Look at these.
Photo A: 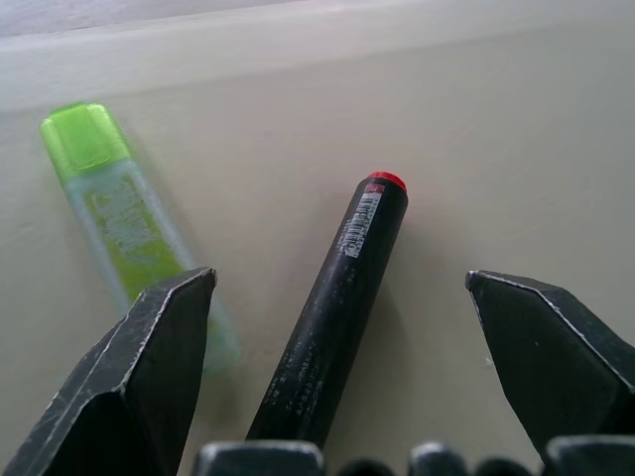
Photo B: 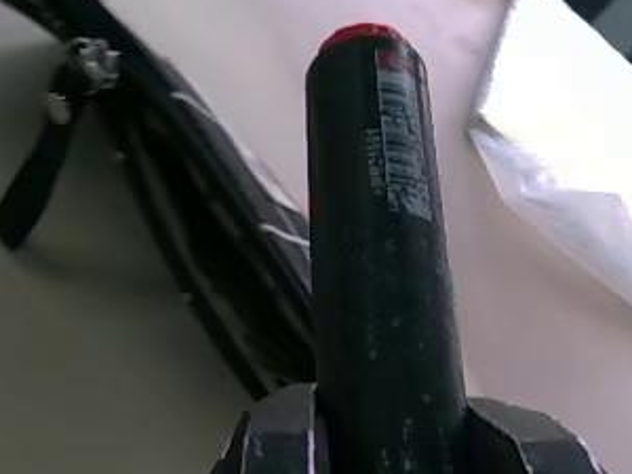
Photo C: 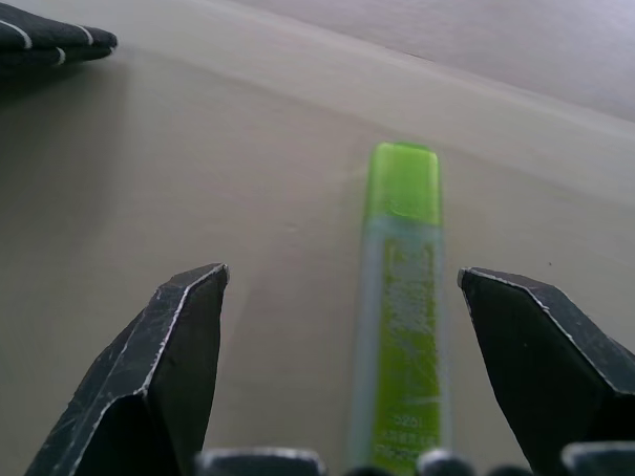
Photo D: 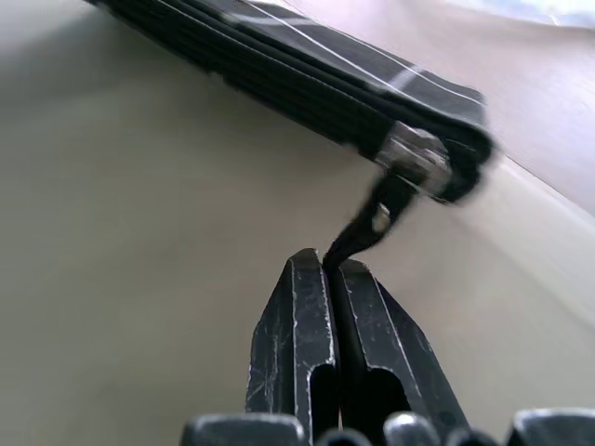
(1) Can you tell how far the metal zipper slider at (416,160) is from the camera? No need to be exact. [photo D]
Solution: approximately 8 centimetres
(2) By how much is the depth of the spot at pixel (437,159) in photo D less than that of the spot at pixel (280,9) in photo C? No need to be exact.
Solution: 11 centimetres
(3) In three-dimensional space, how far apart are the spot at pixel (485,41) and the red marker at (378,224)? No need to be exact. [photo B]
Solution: approximately 48 centimetres
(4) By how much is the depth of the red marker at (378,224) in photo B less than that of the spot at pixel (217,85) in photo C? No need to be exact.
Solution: 5 centimetres
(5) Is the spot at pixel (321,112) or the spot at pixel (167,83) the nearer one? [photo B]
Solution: the spot at pixel (321,112)
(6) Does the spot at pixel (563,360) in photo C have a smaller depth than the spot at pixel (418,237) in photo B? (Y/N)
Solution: Y
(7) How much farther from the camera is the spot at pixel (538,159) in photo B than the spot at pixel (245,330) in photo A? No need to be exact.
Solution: 31 centimetres
